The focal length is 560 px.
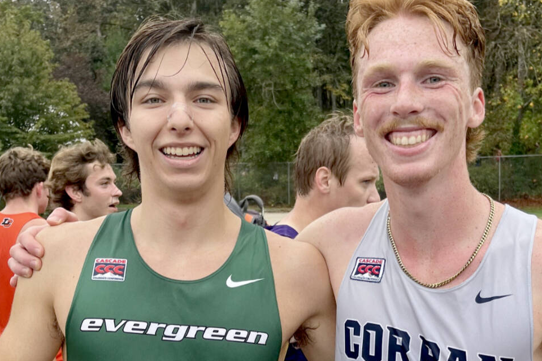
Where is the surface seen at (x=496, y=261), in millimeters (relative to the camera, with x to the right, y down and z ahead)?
(786, 282, 1927)

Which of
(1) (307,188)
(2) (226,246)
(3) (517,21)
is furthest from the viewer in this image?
(3) (517,21)

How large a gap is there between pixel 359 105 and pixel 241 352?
1012 millimetres

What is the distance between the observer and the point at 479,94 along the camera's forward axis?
7.15 feet

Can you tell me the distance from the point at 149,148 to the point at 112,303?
57 centimetres

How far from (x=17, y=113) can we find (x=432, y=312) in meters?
26.7

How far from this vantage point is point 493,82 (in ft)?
74.8

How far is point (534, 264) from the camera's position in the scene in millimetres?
1856

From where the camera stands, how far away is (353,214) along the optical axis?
8.16 ft

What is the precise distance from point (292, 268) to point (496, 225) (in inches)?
30.6

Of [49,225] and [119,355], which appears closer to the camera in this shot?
[119,355]

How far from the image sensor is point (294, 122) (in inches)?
1002

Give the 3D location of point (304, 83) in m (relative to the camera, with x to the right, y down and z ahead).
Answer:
(1.52, -4.40, 25.34)

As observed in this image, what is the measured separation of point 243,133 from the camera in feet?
8.61

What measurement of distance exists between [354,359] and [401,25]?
1.27 m

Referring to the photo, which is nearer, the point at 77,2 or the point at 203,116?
the point at 203,116

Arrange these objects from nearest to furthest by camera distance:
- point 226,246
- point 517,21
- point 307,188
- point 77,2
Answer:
point 226,246 < point 307,188 < point 517,21 < point 77,2

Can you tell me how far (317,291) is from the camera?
2203 mm

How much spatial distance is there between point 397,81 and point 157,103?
90 centimetres

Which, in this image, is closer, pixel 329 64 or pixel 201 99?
pixel 201 99

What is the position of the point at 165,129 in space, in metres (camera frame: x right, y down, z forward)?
(-0.38, -0.19, 2.06)

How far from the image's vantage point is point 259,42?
24.8 meters

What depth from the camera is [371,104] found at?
2054 millimetres
